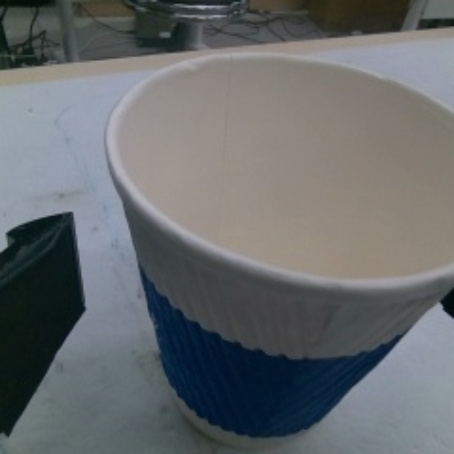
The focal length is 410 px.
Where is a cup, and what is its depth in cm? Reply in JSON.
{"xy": [314, 190], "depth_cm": 11.1}
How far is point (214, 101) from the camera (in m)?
0.10
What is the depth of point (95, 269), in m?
0.17
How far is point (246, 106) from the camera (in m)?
0.10
